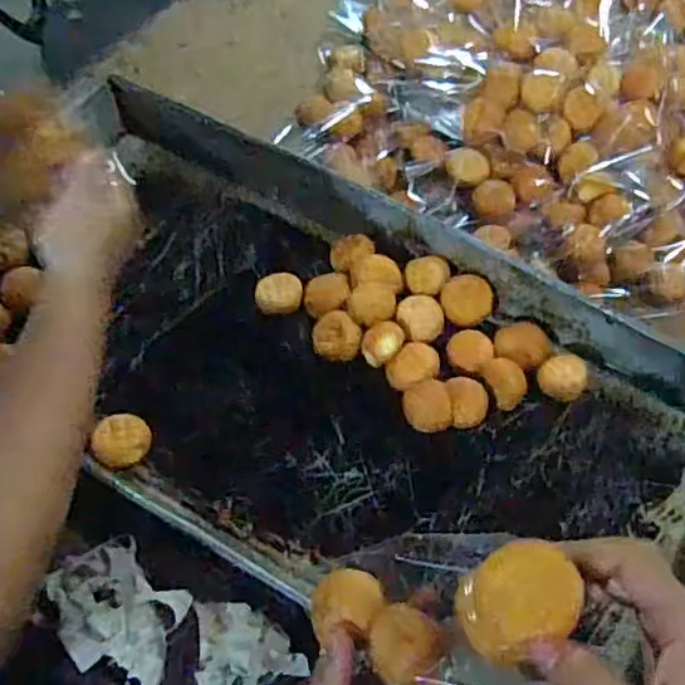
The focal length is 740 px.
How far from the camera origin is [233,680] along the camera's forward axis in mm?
611

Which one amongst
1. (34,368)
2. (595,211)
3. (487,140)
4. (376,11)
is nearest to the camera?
(34,368)

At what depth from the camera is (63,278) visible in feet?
1.87

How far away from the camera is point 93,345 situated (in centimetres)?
57.8

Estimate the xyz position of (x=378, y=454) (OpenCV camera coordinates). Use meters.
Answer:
(0.036, 0.109, 0.712)

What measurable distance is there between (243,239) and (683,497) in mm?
540

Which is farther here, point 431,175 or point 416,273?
point 431,175

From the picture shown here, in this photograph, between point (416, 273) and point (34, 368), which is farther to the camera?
point (416, 273)

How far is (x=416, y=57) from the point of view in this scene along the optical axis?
0.94 meters

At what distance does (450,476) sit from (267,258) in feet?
1.06

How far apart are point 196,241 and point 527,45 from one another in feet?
1.45

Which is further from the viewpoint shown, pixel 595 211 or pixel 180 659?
pixel 595 211

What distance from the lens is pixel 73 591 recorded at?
0.67 m

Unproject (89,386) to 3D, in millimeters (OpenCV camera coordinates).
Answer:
(-182, 35, 576)

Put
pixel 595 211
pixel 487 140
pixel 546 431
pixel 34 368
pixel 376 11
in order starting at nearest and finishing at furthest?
1. pixel 34 368
2. pixel 546 431
3. pixel 595 211
4. pixel 487 140
5. pixel 376 11

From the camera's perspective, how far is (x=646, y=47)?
876 mm

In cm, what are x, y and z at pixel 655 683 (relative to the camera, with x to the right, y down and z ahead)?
(14.1, 15.5, 31.0)

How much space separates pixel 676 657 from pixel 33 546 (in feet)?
1.37

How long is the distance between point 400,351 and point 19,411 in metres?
0.34

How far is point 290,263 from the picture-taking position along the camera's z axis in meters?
0.84

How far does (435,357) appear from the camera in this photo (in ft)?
2.37

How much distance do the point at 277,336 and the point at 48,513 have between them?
0.997 ft

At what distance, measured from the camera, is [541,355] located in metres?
0.72
